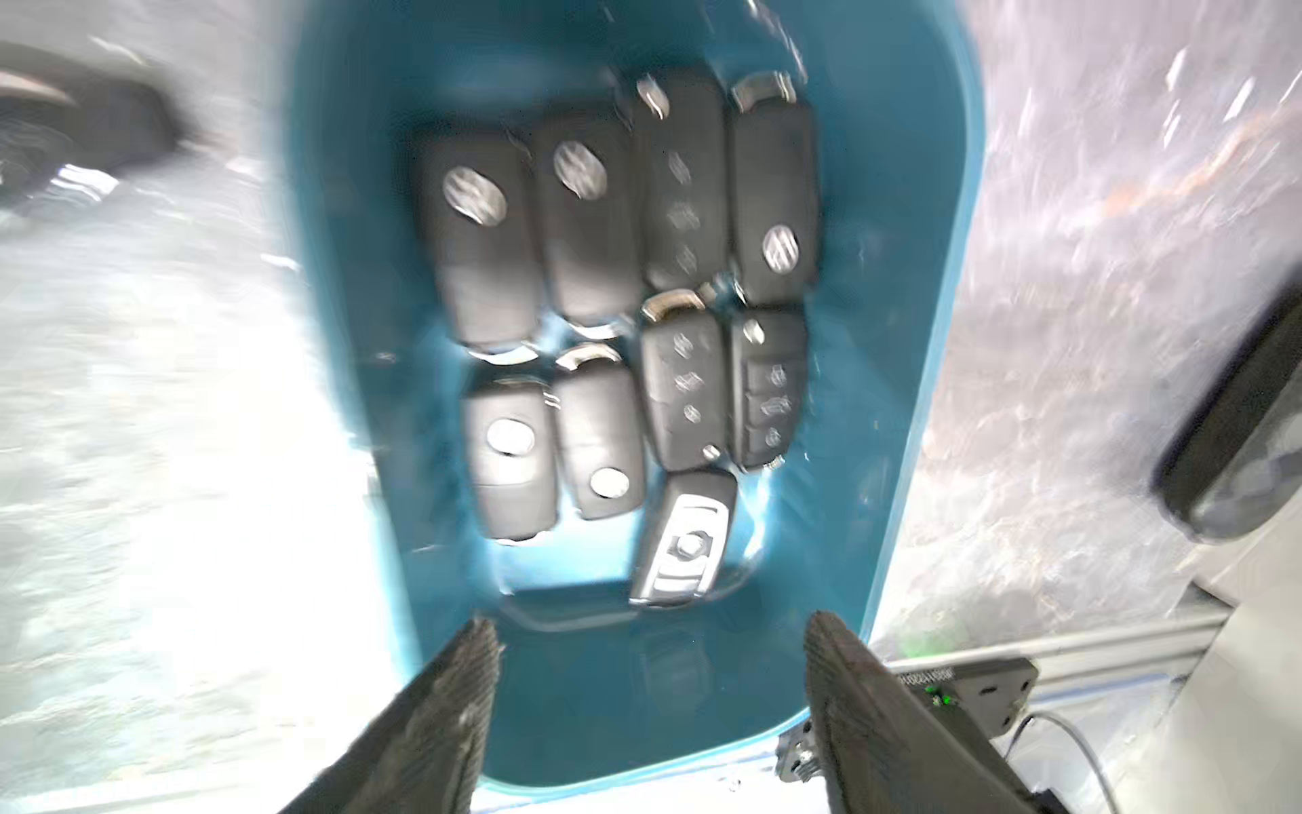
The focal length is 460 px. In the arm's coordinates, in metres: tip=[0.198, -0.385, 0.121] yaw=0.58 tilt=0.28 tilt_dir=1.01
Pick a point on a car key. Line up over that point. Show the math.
Car key: pixel (684, 538)
Spot straight below the gripper: (590, 449)
Gap right in the image ≈ 0.039 m
Gap up in the image ≈ -0.046 m
Image right, in the arm's axes = (cos(yaw), sin(yaw)) = (cos(0.58), sin(0.58)) = (0.836, 0.548)
Image up, in the arm's axes = (-sin(yaw), cos(yaw)) = (-0.548, 0.836)
Move = gap right × image right + gap up × image up = 0.039 × (0.836, 0.548) + (-0.046) × (-0.548, 0.836) = (0.058, -0.017) m
Target = tip + move = (0.198, -0.385) + (0.058, -0.017) = (0.256, -0.402) m
Distance to move = √(0.058² + (-0.017)²) = 0.060 m
Lined up to begin with (within 0.02 m)? 0.060 ≥ 0.02, so no
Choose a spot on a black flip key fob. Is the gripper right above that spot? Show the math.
Black flip key fob: pixel (680, 137)
Spot straight below the gripper: (590, 449)
Gap right in the image ≈ 0.032 m
Gap up in the image ≈ 0.101 m
Image right, in the arm's axes = (cos(yaw), sin(yaw)) = (cos(0.58), sin(0.58)) = (0.836, 0.548)
Image up, in the arm's axes = (-sin(yaw), cos(yaw)) = (-0.548, 0.836)
Move = gap right × image right + gap up × image up = 0.032 × (0.836, 0.548) + 0.101 × (-0.548, 0.836) = (-0.029, 0.102) m
Target = tip + move = (0.198, -0.385) + (-0.029, 0.102) = (0.169, -0.283) m
Distance to move = √((-0.029)² + 0.102²) = 0.106 m
Lined up (within 0.02 m)? 0.106 ≥ 0.02, so no
